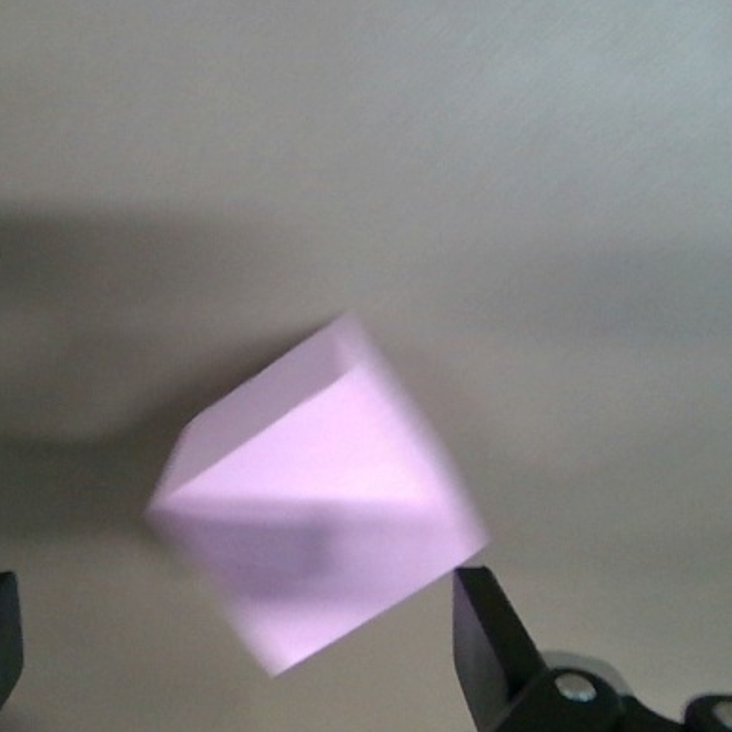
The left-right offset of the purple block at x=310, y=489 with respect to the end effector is 1.6 cm to the right.
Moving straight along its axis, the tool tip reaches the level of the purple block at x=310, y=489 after 1.6 cm.
